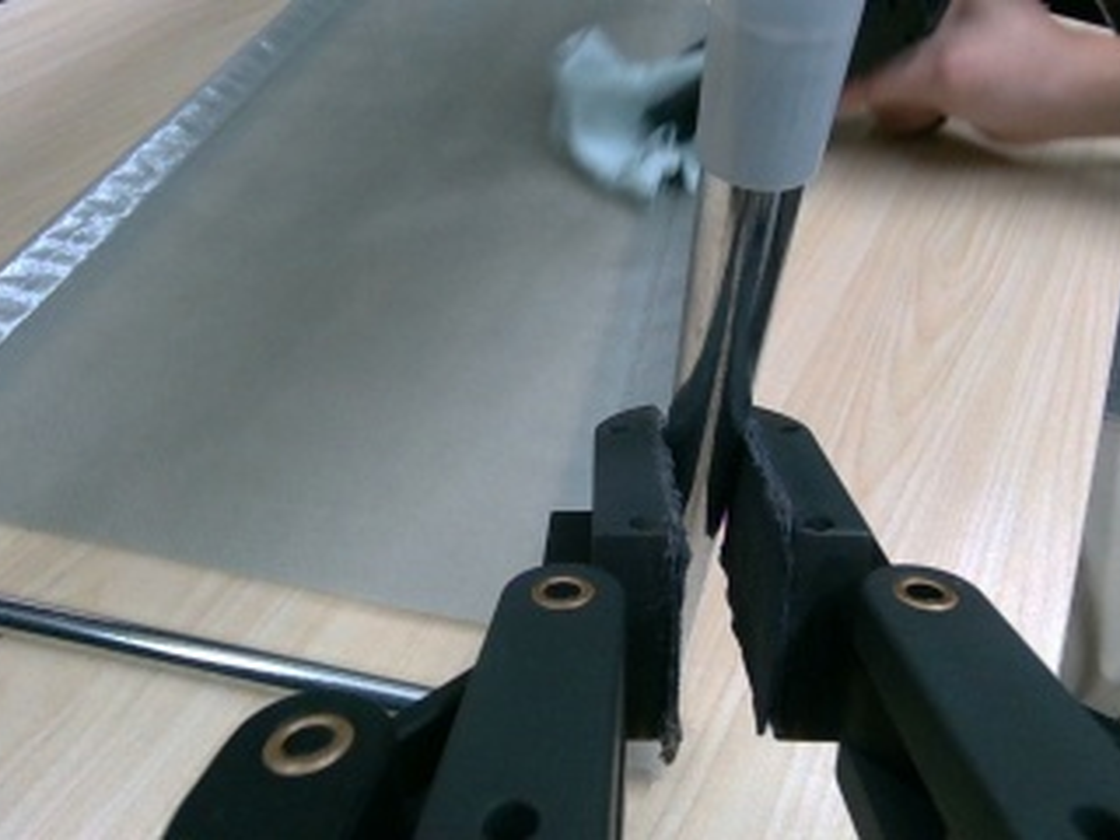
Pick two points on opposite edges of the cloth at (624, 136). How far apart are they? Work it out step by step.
True span ~ 6.5 cm
Endpoints: (623, 193), (627, 60)
Span in the image = sqrt((627 - 623)**2 + (193 - 60)**2) = 133 px
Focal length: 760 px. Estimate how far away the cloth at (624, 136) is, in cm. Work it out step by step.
Depth = focal length * true span / span in the image = 760 * 6.5 / 133 = 37.1 cm
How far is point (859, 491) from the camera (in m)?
0.26
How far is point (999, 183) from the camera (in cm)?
37.4
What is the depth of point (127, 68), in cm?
39.4
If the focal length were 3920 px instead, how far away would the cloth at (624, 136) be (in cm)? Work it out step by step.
Depth = focal length * true span / span in the image = 3920 * 6.5 / 133 = 191.6 cm
